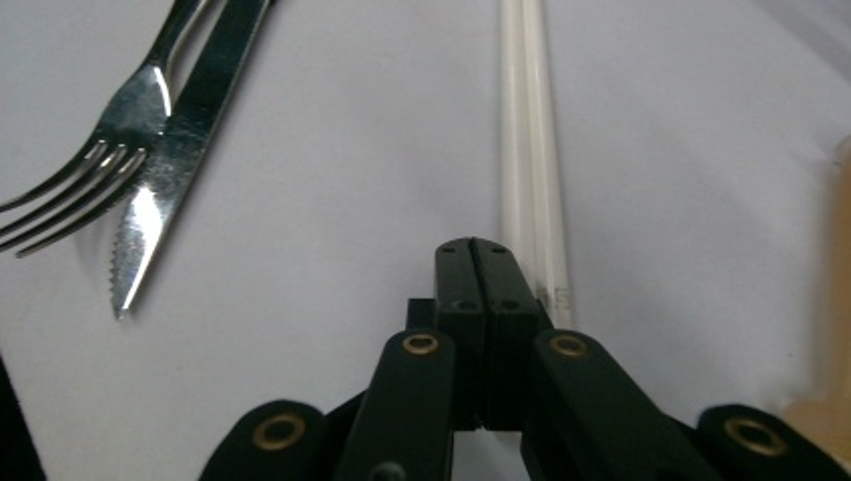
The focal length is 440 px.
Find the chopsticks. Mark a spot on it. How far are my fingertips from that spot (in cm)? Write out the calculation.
Where the fingertips would meet: pixel (459, 266), depth ≈ 11.2 cm
Chopsticks: pixel (532, 151), depth ≈ 12.2 cm
Forward = object depth - fingertip depth = 12.2 - 11.2 = 1.0 cm
Right of the fingertips ≈ 2.1 cm
Down from the fingertips ≈ -3.2 cm
Straight-line distance = √(forward² + right² + down²) = √(1.0² + 2.1² + (-3.2)²) = 4.0 cm
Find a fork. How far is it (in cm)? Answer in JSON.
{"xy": [99, 171], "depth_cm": 12.2}
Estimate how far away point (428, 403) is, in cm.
5.4
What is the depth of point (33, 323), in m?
0.113
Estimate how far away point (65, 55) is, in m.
0.141
